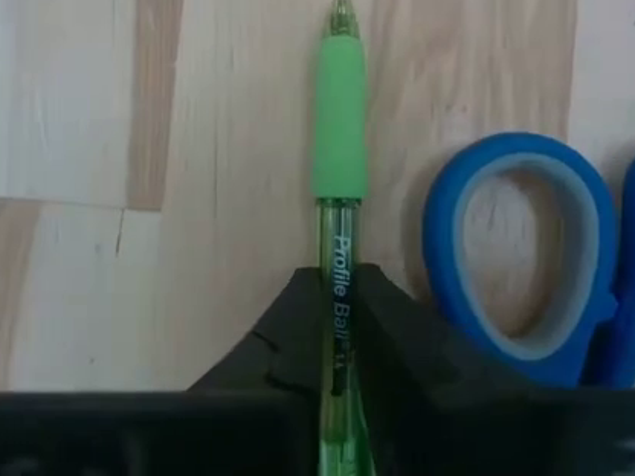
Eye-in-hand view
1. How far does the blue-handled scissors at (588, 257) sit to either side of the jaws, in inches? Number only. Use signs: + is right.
+1.6
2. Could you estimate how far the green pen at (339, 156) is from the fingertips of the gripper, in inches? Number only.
1.3
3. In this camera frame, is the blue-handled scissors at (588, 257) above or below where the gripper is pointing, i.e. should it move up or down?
up
